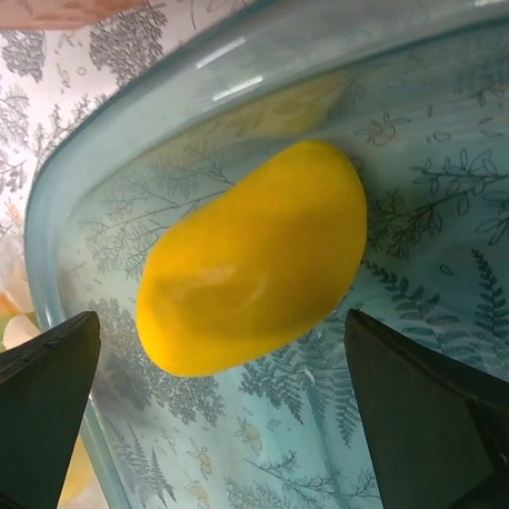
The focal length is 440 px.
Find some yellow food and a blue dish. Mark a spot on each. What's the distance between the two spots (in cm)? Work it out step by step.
Yellow food: pixel (253, 267), depth ~ 13.8 cm
Blue dish: pixel (449, 95), depth ~ 13.5 cm
Gap in the image plane ~ 8.1 cm
Depth gap = 13.8 - 13.5 = 0.3 cm
Straight-line distance = sqrt(gap in the image plane**2 + depth gap**2) = sqrt(8.1**2 + 0.3**2) = 8.1 cm
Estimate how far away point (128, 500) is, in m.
0.394
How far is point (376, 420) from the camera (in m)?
0.118
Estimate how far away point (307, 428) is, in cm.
22.1
